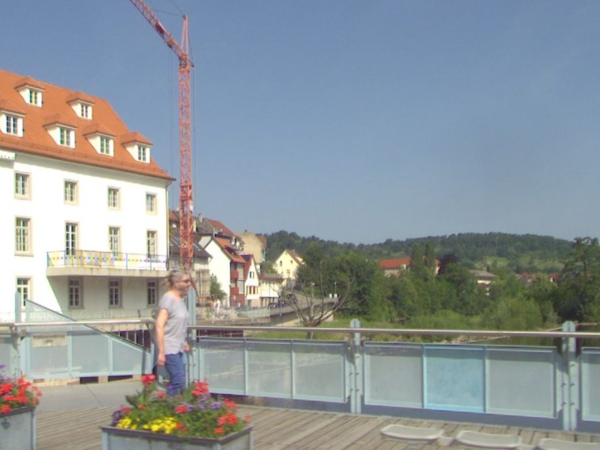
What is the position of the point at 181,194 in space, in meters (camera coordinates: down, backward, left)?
(-3.45, -77.08, 13.80)

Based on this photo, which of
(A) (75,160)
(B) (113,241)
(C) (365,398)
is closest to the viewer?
(C) (365,398)

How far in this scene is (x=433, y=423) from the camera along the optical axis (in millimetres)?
7506

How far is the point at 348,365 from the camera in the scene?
8.09 m

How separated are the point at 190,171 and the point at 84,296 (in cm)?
3599

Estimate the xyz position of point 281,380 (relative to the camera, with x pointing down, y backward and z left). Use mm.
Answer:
(1884, -8408, 244)

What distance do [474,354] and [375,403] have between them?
1.26 metres

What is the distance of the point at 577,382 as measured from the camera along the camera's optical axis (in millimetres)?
7216

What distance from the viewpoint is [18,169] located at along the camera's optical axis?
40.1 meters

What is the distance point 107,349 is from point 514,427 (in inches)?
249

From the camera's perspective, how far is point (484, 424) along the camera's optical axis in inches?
293

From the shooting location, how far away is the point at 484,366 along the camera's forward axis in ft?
24.8

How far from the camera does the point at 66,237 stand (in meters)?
42.7

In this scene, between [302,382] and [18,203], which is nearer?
[302,382]

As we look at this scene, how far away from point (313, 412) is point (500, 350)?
220cm

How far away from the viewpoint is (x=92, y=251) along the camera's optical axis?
4375cm

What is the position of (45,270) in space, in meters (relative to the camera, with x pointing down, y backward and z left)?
(2.70, -41.01, 16.24)

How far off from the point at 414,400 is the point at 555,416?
143 centimetres

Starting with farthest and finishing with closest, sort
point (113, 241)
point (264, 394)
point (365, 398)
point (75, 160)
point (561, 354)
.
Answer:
point (113, 241) > point (75, 160) > point (264, 394) > point (365, 398) > point (561, 354)

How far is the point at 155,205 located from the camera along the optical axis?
1982 inches

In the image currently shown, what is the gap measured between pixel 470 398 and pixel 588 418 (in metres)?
1.13

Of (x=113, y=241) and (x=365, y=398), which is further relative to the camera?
(x=113, y=241)

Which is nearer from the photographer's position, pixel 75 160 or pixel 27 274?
pixel 27 274
